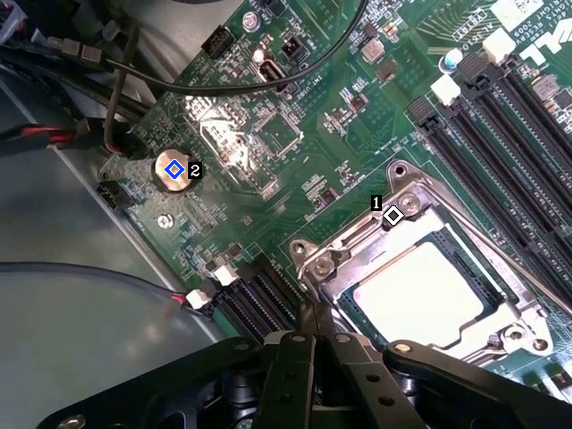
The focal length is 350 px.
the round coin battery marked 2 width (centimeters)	2.1
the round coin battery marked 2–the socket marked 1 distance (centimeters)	10.1
